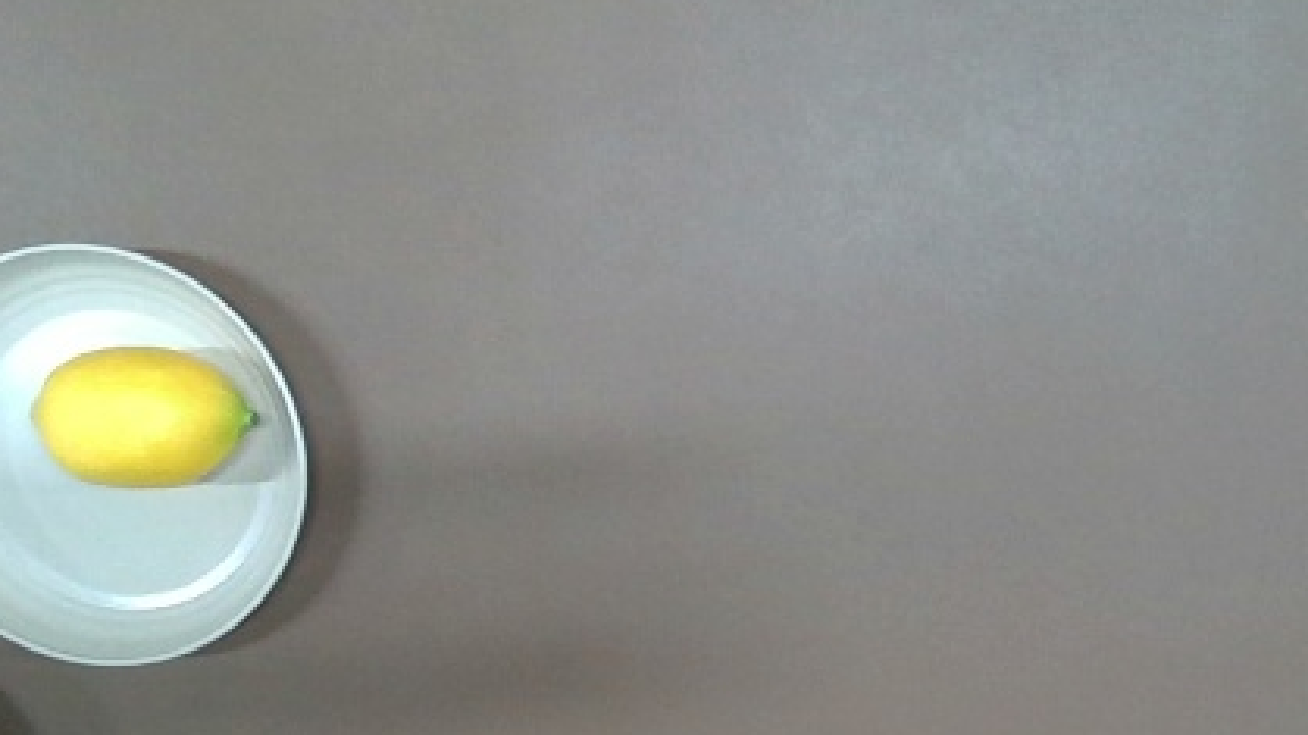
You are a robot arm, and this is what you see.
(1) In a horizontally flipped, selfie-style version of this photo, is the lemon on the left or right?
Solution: right
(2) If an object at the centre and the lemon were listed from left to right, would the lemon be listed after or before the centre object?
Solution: before
